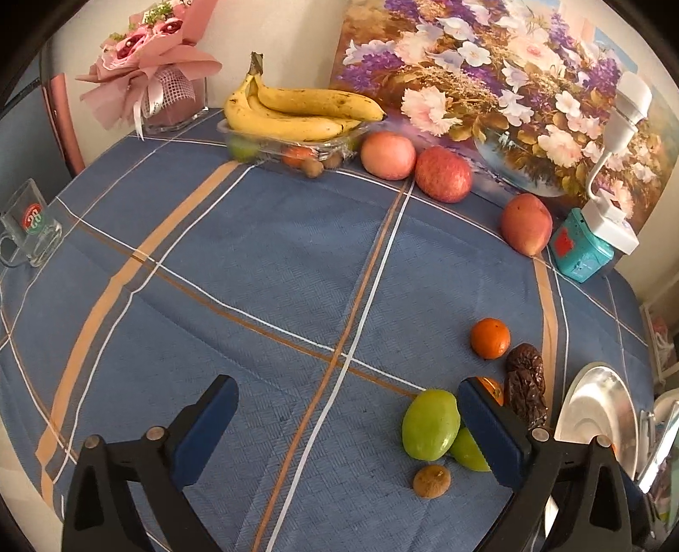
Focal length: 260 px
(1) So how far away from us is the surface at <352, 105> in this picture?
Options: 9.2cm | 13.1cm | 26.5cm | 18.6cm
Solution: 26.5cm
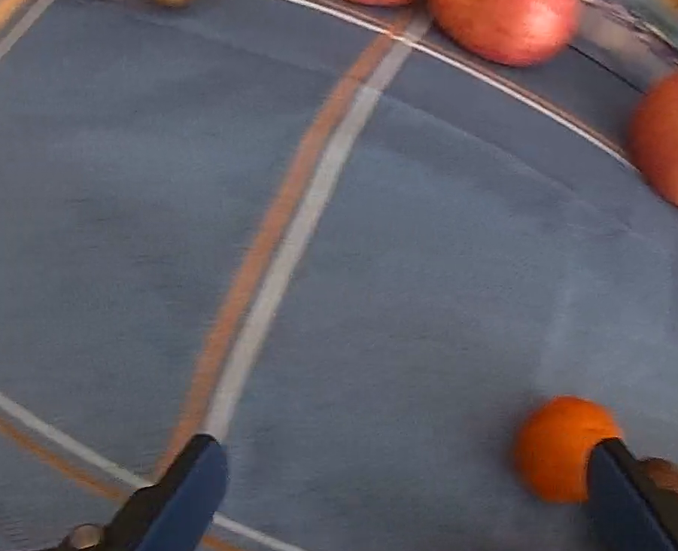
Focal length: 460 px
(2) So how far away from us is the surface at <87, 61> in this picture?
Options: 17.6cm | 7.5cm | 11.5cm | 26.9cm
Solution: 17.6cm
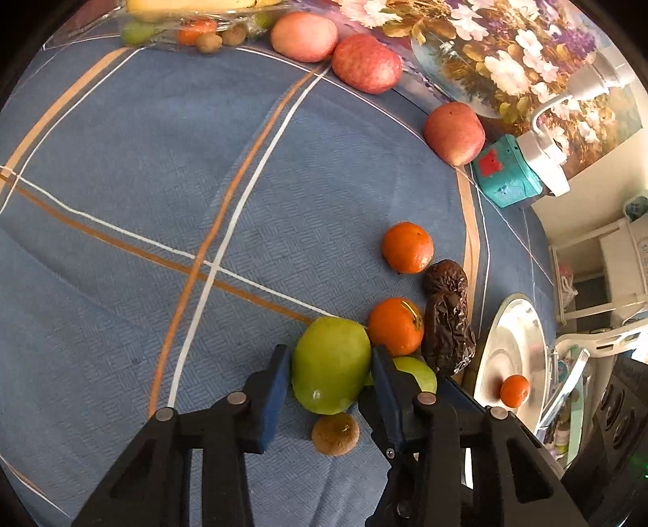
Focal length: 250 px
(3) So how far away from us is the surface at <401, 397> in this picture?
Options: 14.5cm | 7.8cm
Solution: 7.8cm
